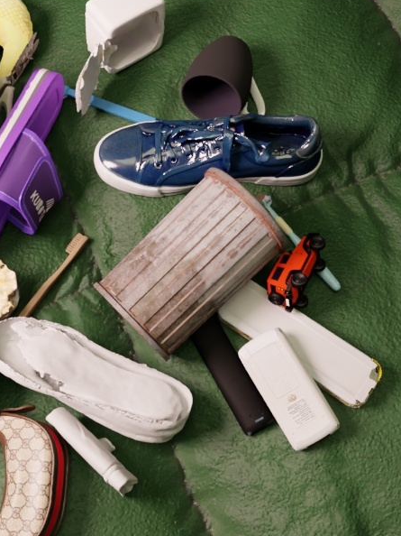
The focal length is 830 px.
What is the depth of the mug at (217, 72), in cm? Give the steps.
Opposite edges: (180, 93), (261, 93)
Actual size parallel to the image plane ≈ 10.7 cm
Size in pixels = 261 − 180 = 81 px
Distance from the camera = focal length × actual size / size in pixels = 830 × 10.7 / 81 = 109.6 cm
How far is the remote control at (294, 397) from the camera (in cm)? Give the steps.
Opposite edges: (257, 336), (319, 440)
Actual size parallel to the image plane ≈ 13.9 cm
Size in pixels = √((319 − 257)² + (440 − 336)²) = 121 px
Distance from the camera = focal length × actual size / size in pixels = 830 × 13.9 / 121 = 95.3 cm
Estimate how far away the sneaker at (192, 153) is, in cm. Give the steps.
Opposite edges: (93, 163), (322, 147)
Actual size parallel to the image plane ≈ 28.6 cm
Size in pixels = √((322 − 93)² + (163 − 147)²) = 230 px
Distance from the camera = focal length × actual size / size in pixels = 830 × 28.6 / 230 = 103.2 cm
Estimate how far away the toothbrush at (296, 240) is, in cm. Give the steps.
Opposite edges: (263, 196), (339, 291)
Actual size parallel to the image plane ≈ 15.2 cm
Size in pixels = √((339 − 263)² + (291 − 196)²) = 122 px
Distance from the camera = focal length × actual size / size in pixels = 830 × 15.2 / 122 = 103.4 cm
